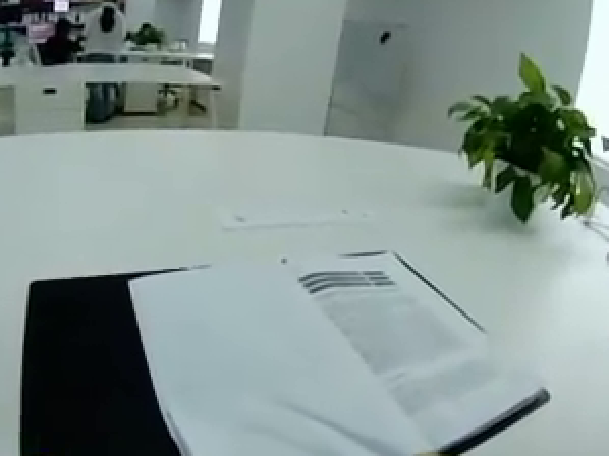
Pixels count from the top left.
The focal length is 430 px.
The spot at pixel (302, 119) has a depth from the camera of 125.1 inches.
In this image, the depth of the potted plant near (532, 135) is roughly 34.6 inches.
From the viewpoint of this photo, the spot at pixel (575, 58) is 82.3 inches away.
In this photo, of the spot at pixel (548, 312) and the spot at pixel (398, 338), the more distant one is the spot at pixel (548, 312).
The spot at pixel (17, 13) is more remote from the camera than the spot at pixel (526, 257) by 118.3 inches.
The spot at pixel (290, 147) lies at roughly 43.9 inches from the camera.
The spot at pixel (548, 312) and the potted plant near (532, 135) sit about 18.9 inches from each other.
The estimated distance from the spot at pixel (290, 147) to the spot at pixel (302, 119) is 84.6 inches.
